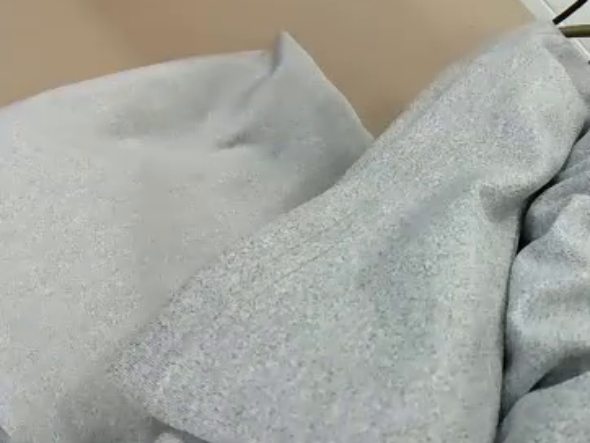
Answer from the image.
> Quick one: depth of the spot at pixel x=132, y=21?
324mm.
> Measure how much further back the spot at pixel x=403, y=49 is relative to the spot at pixel x=74, y=285.
215mm.
> What's the distance from my viewpoint to the spot at pixel x=235, y=80?
340mm.
> From this vantage point, how far off is the spot at pixel x=282, y=139?
336mm.
> How far is the spot at pixel x=403, y=49 from the spot at pixel x=235, y=80?
172mm.
> Say which is more distant from the camera: the spot at pixel x=136, y=289 or the spot at pixel x=486, y=355.
The spot at pixel x=136, y=289.
> Q: distance between the spot at pixel x=282, y=139 and the spot at pixel x=486, y=355?
242mm.
